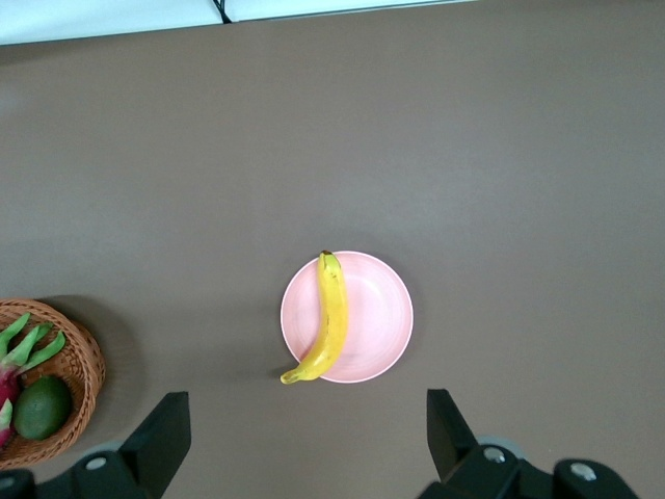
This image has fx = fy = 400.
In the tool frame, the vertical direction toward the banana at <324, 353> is down.
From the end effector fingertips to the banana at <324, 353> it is 418 mm.
